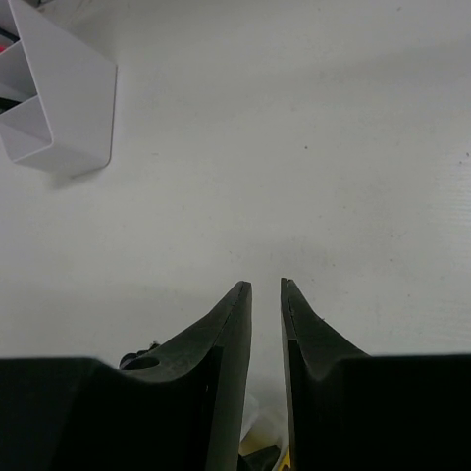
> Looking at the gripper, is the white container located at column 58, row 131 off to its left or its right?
left
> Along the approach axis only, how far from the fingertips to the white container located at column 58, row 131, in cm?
26.6 cm
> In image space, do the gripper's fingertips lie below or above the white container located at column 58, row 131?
below
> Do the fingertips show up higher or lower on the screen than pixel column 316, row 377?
higher
